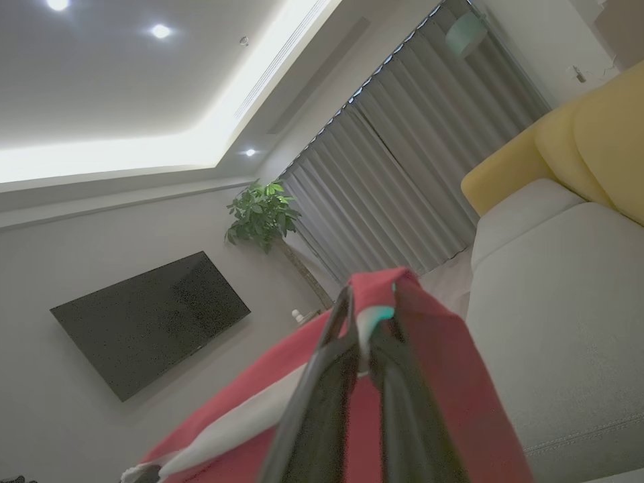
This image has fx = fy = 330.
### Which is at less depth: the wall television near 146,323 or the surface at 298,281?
The wall television near 146,323 is nearer the lens.

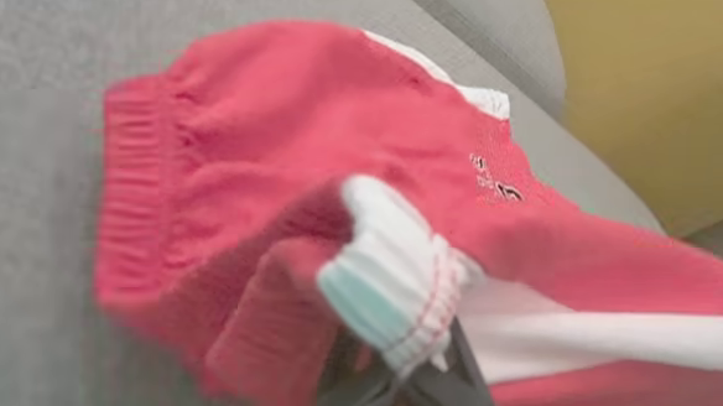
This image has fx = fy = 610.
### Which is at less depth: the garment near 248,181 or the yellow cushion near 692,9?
The garment is nearer the lens.

